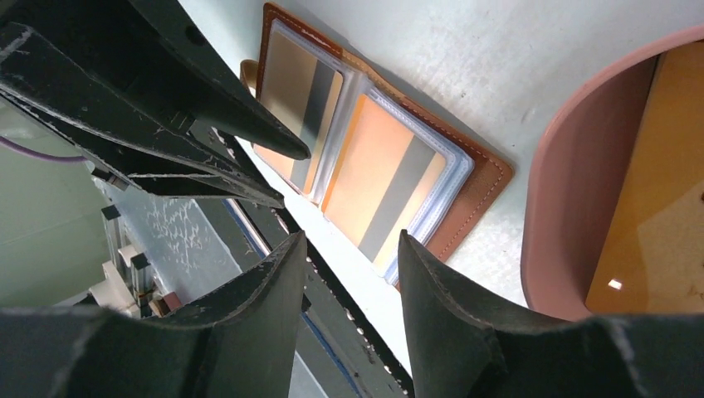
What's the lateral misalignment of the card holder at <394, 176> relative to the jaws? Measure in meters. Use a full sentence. Lining my fingers up with the card holder at <394, 176> takes a sideways move of 0.021 meters right.
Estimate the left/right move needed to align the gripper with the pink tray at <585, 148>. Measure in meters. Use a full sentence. The left/right gap between the gripper fingers and the pink tray measures 0.067 meters right.
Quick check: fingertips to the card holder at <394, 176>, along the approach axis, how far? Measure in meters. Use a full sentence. Along the tool axis, the card holder at <394, 176> sits beyond the tool tip by 0.037 meters.
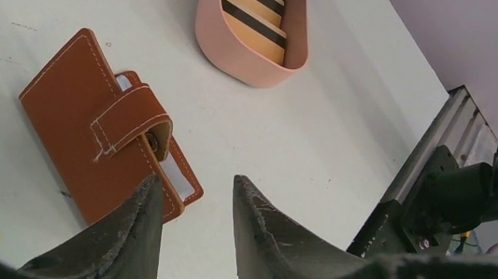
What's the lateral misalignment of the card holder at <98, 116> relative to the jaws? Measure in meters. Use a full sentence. Lining my fingers up with the card holder at <98, 116> takes a sideways move of 0.051 meters left.
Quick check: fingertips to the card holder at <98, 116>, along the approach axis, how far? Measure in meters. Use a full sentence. Along the tool axis, the card holder at <98, 116> sits beyond the tool tip by 0.057 meters.
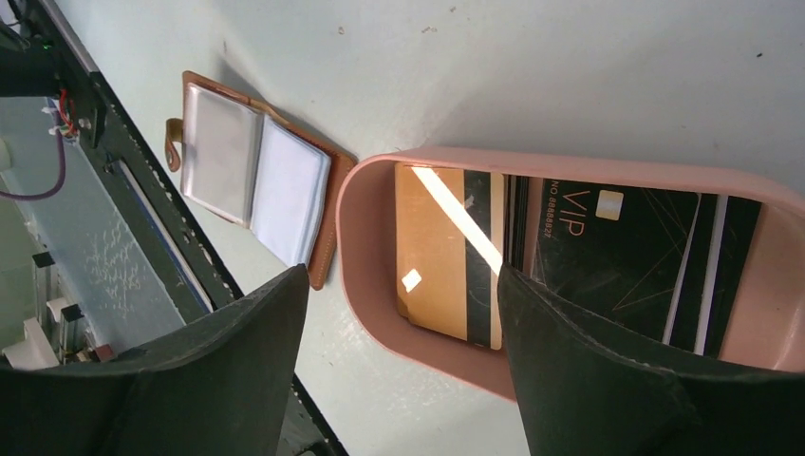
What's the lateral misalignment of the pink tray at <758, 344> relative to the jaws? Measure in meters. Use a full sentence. Lining my fingers up with the pink tray takes a sideways move of 0.126 meters right.
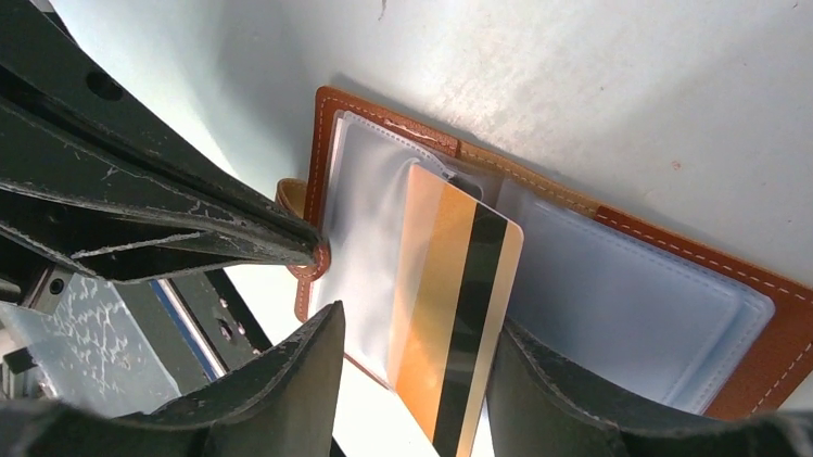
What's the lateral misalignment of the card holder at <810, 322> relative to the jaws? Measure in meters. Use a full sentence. Lining my fingers up with the card holder at <810, 322> takes a sideways move of 0.089 meters right.
